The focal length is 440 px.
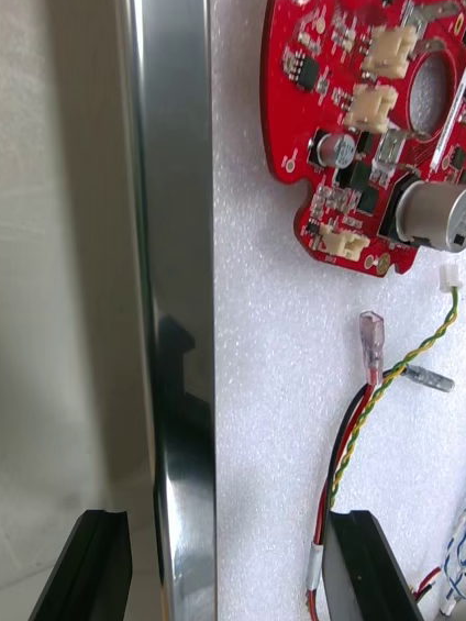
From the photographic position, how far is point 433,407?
0.660ft

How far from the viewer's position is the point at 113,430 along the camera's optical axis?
0.360ft

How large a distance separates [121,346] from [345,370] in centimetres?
8.1

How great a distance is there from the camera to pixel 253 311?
0.117 m

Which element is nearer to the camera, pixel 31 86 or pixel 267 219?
pixel 31 86

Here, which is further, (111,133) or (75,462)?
(75,462)

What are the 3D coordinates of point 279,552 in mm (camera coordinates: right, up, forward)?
(18, -91, 161)

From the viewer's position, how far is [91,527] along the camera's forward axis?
94mm

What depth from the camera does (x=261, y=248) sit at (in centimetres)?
11.2

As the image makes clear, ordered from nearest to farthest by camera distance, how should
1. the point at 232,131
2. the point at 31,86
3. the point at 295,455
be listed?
the point at 31,86, the point at 232,131, the point at 295,455

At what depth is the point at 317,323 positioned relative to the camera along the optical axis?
5.27 inches

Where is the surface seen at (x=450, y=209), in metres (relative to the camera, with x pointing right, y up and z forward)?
(0.057, 0.026, 0.113)

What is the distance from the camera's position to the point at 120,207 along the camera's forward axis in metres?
0.092

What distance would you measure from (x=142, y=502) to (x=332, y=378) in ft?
0.235

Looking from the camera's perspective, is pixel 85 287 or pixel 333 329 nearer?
pixel 85 287

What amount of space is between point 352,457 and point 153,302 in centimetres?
12.5

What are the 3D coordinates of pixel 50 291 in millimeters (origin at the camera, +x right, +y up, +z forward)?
(-38, 4, 90)

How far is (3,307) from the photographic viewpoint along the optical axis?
0.086 meters

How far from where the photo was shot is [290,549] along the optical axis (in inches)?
6.48

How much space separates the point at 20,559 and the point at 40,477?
0.025m

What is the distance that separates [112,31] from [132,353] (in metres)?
0.067

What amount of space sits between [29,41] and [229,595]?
17.2cm

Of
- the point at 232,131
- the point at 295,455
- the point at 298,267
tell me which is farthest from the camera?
the point at 295,455
